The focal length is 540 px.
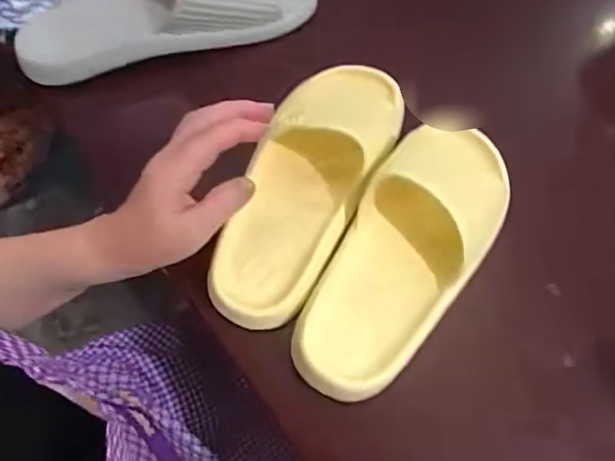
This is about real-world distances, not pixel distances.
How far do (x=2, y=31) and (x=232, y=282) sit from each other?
0.366 metres

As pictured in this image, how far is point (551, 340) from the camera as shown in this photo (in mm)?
519

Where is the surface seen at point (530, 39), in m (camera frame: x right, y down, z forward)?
(0.318, -0.273, 0.767)

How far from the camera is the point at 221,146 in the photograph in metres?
0.355

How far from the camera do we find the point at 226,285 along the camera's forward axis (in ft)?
1.330

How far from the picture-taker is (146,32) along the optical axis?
0.501 metres

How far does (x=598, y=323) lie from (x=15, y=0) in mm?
658

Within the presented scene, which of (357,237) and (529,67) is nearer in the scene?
(357,237)

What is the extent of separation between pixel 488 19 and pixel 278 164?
16.81 inches

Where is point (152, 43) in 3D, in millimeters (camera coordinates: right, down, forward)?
(-143, -173, 496)

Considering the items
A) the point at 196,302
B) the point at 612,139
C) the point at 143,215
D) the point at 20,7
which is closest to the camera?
the point at 143,215

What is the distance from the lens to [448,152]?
0.432 metres

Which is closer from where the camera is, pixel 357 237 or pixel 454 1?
pixel 357 237

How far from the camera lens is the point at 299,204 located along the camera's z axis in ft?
1.465

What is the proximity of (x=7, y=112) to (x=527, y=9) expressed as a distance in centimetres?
76.7

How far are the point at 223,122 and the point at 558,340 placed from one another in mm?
383

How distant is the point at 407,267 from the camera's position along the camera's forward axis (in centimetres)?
41.9

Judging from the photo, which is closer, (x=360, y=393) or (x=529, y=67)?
(x=360, y=393)

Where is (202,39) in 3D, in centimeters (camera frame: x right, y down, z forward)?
(-10.0, -18.1, 50.9)

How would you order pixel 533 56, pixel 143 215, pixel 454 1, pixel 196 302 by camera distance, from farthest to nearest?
pixel 533 56
pixel 454 1
pixel 196 302
pixel 143 215

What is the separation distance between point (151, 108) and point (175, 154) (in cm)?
18.5

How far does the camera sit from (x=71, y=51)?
504 mm

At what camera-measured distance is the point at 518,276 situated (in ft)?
1.679
